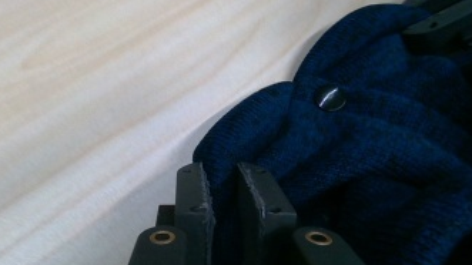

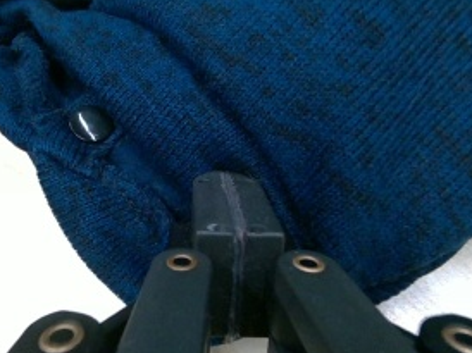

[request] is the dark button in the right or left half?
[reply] Left.
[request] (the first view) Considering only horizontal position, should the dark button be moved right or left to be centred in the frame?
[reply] Left.
